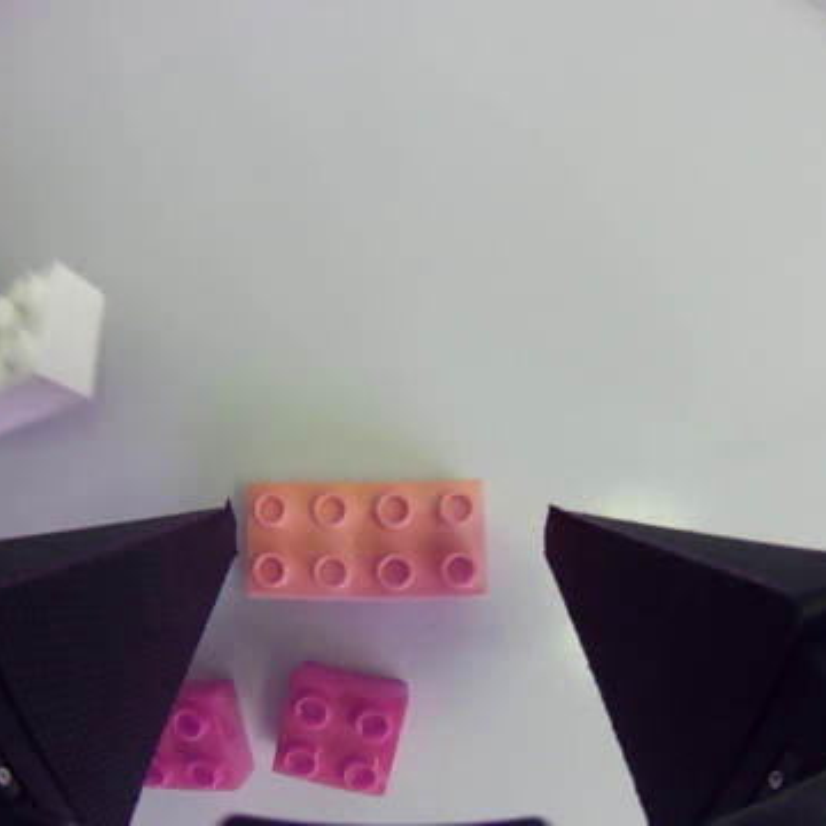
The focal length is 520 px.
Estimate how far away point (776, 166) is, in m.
0.197
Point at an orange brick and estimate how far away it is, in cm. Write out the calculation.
Pixel: (365, 547)
Edge pixels: (363, 483), (365, 600)
Span in pixels = √((365 − 363)² + (600 − 483)²) = 117 px
Physical span ≈ 3.1 cm
Depth = focal length × physical span ÷ span in pixels = 520 × 3.1 ÷ 117 = 13.8 cm
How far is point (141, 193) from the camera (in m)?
0.190
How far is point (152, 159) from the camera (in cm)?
19.6
